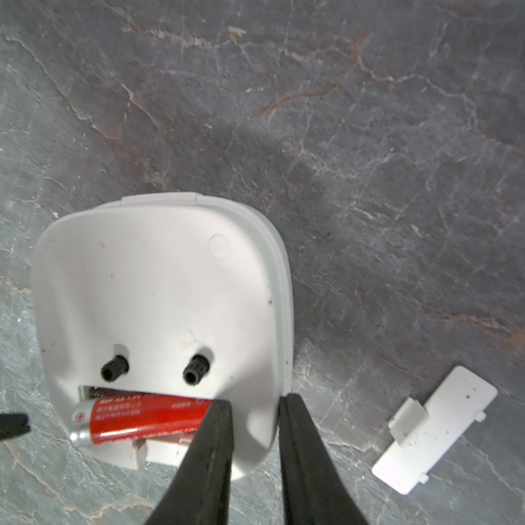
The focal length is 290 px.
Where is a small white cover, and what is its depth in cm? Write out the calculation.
Position in the image: (438, 427)
Endpoints: (380, 479), (477, 375)
Span in the image = √((477 - 380)² + (479 - 375)²) = 142 px
Actual span ≈ 5.9 cm
Depth = focal length × actual span / span in the image = 290 × 5.9 / 142 = 12.0 cm
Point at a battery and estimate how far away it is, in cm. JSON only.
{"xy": [142, 416], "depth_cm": 9.5}
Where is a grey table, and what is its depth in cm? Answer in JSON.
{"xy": [433, 182], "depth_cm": 10.7}
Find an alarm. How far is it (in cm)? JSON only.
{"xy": [155, 292], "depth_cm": 9.4}
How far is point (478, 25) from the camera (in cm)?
9.7
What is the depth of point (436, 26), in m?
0.099
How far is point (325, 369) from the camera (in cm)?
12.7
